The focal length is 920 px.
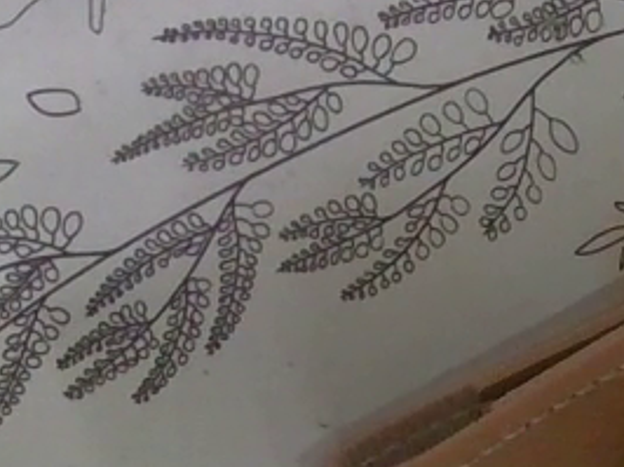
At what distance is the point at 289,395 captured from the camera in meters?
0.10

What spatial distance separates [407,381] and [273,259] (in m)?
0.02

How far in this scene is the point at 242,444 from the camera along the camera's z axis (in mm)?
104

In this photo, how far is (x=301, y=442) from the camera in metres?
0.11

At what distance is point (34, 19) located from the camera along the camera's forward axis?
9.1 centimetres

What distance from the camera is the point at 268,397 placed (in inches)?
4.11

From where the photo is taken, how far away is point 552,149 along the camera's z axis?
11.3cm

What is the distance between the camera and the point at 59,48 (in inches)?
3.65

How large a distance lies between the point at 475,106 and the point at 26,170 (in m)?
0.05

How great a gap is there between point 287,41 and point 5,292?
0.04 metres

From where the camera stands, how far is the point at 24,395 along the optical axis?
0.314 feet

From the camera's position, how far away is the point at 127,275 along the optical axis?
0.321ft

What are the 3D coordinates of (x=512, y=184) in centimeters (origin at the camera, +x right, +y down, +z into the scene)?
(2.3, -0.6, 11.1)

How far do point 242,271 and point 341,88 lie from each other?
0.02m

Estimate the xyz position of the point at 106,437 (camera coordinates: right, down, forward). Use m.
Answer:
(-0.022, 0.022, 0.099)

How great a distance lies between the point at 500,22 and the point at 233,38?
0.105 ft

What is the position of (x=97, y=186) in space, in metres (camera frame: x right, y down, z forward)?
(-0.023, -0.005, 0.096)

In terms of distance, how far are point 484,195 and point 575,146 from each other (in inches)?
0.51
